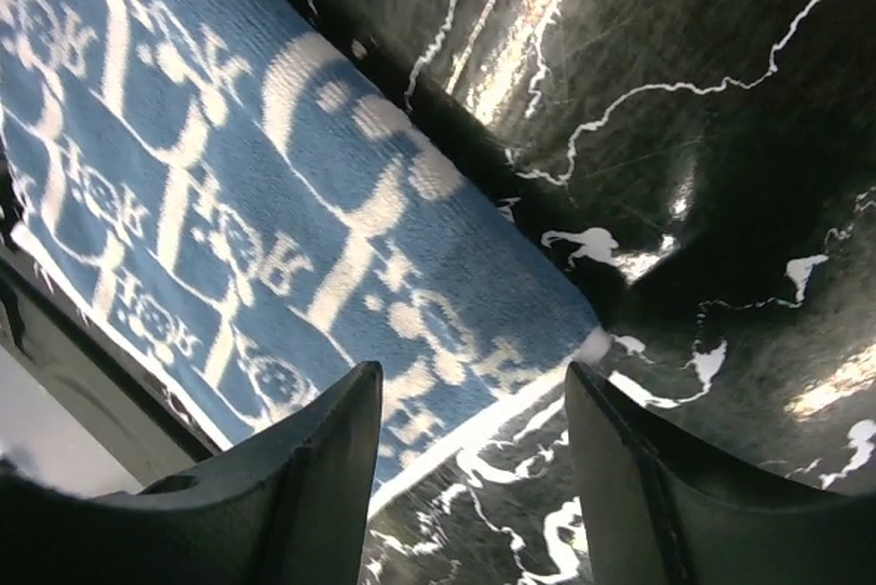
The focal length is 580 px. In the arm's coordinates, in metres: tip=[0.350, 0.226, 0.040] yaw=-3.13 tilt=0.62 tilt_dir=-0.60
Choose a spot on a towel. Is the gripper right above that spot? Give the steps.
Towel: pixel (238, 209)
Going straight down, the gripper lands at: (495, 348)
Gap right in the picture ≈ -0.104 m
Gap up in the picture ≈ 0.018 m
Picture right, in the arm's axes = (cos(yaw), sin(yaw)) = (cos(-3.13), sin(-3.13)) = (-1.000, -0.012)
Picture up, in the arm's axes = (-sin(yaw), cos(yaw)) = (0.012, -1.000)
Move = gap right × picture right + gap up × picture up = -0.104 × (-1.000, -0.012) + 0.018 × (0.012, -1.000) = (0.104, -0.017) m
Target = tip + move = (0.350, 0.226) + (0.104, -0.017) = (0.454, 0.209) m
Distance to move = √(0.104² + (-0.017)²) = 0.105 m
Lined up (within 0.02 m)? 0.105 ≥ 0.02, so no
